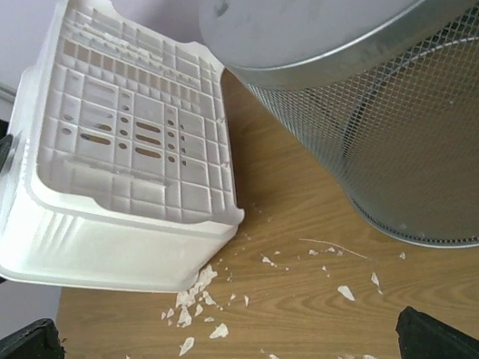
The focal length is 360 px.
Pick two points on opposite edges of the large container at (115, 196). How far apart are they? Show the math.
Physical span ≈ 34.9 cm
Opposite edges: (99, 287), (158, 34)
Apparent span = √((158 − 99)² + (287 − 34)²) = 260 px
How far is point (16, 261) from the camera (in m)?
0.379
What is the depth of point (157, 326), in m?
0.564
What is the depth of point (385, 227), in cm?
36.4
